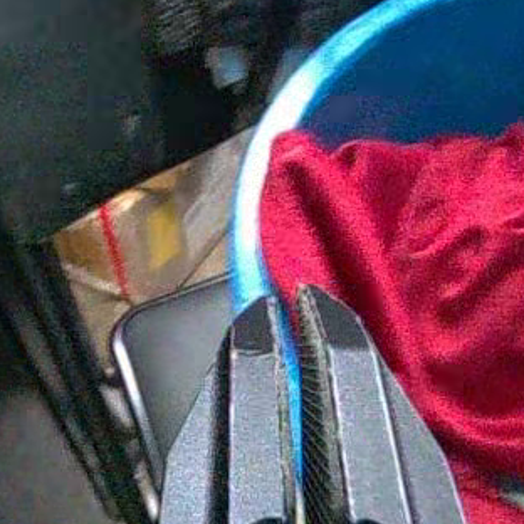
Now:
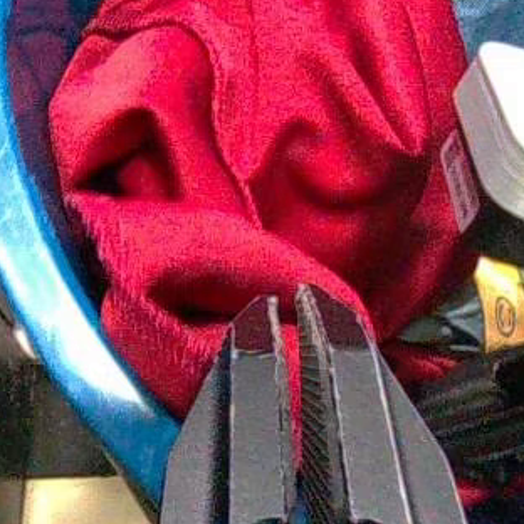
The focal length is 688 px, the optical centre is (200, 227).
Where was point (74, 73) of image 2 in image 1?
hidden
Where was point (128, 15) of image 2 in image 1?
hidden
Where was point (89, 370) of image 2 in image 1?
out of view
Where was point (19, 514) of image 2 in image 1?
out of view
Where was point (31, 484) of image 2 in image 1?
out of view
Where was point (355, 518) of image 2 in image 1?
on the gripper
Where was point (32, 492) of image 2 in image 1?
out of view
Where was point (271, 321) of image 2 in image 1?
on the gripper
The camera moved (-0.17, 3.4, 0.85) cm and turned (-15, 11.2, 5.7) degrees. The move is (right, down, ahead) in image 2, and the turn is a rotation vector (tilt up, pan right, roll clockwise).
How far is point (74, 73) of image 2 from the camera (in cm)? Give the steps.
In image 1: hidden, so can't triangulate
Depth ≈ 17.0 cm
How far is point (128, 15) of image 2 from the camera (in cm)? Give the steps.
In image 1: hidden, so can't triangulate
Depth ≈ 18.1 cm
